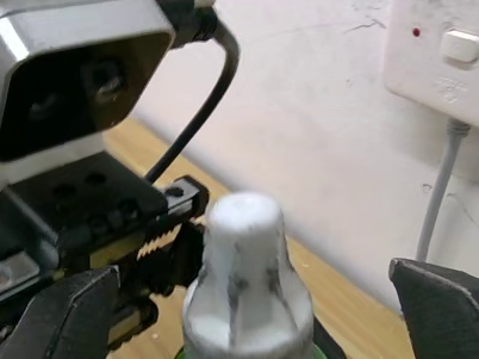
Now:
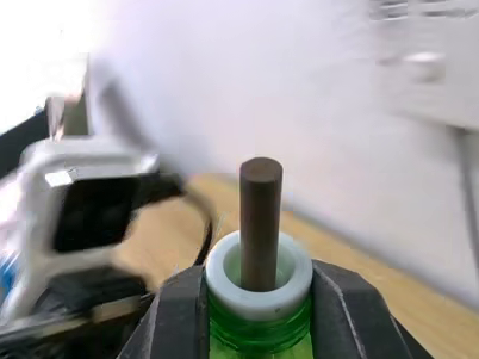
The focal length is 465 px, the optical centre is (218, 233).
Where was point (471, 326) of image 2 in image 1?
[386, 327]
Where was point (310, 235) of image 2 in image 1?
hidden
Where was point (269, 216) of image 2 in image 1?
on the gripper
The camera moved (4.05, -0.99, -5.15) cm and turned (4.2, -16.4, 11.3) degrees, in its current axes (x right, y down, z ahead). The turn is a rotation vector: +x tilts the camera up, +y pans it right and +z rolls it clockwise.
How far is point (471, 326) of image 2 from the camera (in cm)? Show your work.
In image 1: (386, 327)
Lens distortion: small
Corrected for the turn = (386, 327) rotated by (-4.2, 16.4, -11.3) degrees = (586, 326)
Disparity in x = 586 - 471 = 115 px
Pixels from centre = 586 - 218 = 368 px
Depth = (focal length * move right - pixels from centre * move ahead) / disparity = (465 * 4.05 - 368 * (-5.15)) / 115 = (1883.25 - (-1895.2)) / 115 = 3778.45 / 115 = 32.9 cm
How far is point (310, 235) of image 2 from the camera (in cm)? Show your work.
In image 1: hidden, so can't triangulate
Depth: about 48.5 cm
